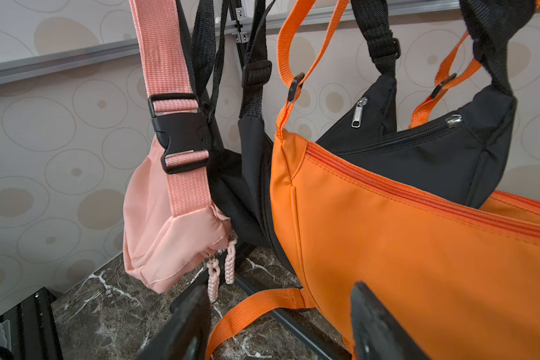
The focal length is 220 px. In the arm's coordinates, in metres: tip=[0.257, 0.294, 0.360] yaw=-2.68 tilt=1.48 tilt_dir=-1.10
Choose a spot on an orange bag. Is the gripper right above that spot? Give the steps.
Orange bag: at (487, 280)
Going straight down, the gripper lands: below the picture
Error right in the picture ≈ 0.137 m
Error up in the picture ≈ 0.041 m
Picture right, in the arm's axes = (cos(yaw), sin(yaw)) = (cos(-2.68), sin(-2.68)) = (-0.895, -0.445)
Picture up, in the arm's axes = (-sin(yaw), cos(yaw)) = (0.445, -0.895)
Move = error right × picture right + error up × picture up = 0.137 × (-0.895, -0.445) + 0.041 × (0.445, -0.895) = (-0.104, -0.098) m
New position = tip + move = (0.257, 0.294) + (-0.104, -0.098) = (0.153, 0.196) m
Distance to move = √((-0.104)² + (-0.098)²) = 0.143 m
Lined up (within 0.02 m)? 0.143 ≥ 0.02, so no
